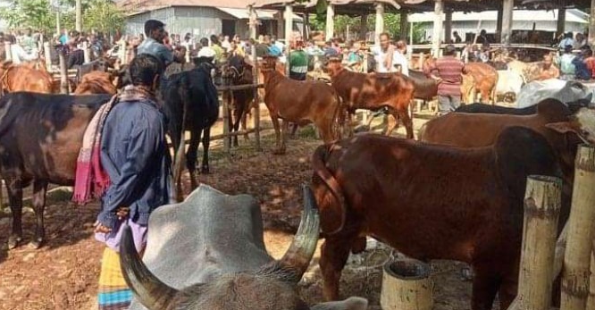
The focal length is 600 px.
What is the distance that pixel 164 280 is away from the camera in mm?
3057

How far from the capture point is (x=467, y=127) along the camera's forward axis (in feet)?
21.2

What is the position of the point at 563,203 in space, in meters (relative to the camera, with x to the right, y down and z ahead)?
(1.90, 0.35, 4.29)

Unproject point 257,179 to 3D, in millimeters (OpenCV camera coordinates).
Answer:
(-624, 379, 9406)

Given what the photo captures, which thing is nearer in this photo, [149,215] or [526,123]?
[149,215]

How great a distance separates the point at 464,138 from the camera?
6379 mm

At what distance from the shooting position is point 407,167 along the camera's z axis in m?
4.69

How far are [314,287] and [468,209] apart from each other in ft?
5.82

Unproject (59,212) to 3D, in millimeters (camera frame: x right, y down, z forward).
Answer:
(-2989, 718, 7523)

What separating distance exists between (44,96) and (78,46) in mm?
13731

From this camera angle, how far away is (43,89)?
37.8 ft

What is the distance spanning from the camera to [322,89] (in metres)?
11.1

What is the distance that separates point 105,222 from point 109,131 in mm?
592

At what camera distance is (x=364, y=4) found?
82.0 ft

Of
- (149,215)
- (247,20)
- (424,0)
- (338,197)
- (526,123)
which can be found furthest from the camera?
(247,20)

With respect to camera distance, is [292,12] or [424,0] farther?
[292,12]

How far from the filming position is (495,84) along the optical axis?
642 inches

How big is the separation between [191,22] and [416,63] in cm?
2218

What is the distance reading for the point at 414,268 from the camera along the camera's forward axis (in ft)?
9.73

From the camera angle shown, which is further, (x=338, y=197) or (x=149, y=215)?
(x=338, y=197)

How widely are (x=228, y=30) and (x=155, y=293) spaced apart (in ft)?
132

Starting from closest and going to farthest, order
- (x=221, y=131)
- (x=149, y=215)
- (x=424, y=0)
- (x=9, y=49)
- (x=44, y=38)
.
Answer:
(x=149, y=215) < (x=221, y=131) < (x=9, y=49) < (x=424, y=0) < (x=44, y=38)

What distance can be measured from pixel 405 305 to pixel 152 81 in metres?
2.24
